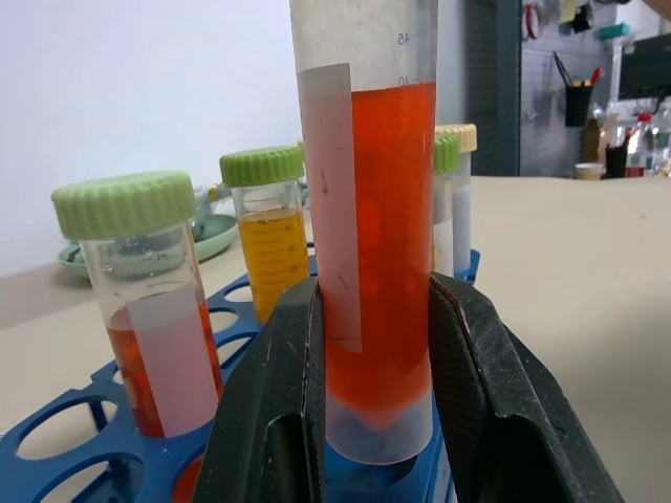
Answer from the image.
the spot at (204, 417) to the spot at (84, 238) straight line (millimeters): 61
the spot at (84, 238) distance from viewpoint (millimeters): 101
camera-to-spot at (109, 206) distance (millimeters): 98
distance from camera to the spot at (409, 59) (millimeters): 75
the spot at (269, 152) or the spot at (204, 417) in front: spot at (204, 417)
Distance (the spot at (127, 323), the spot at (109, 206)) (millimeters): 32
the spot at (409, 59) to the spot at (153, 351) dist (millimeters): 96
distance from camera to the spot at (153, 351) (millimeters): 111
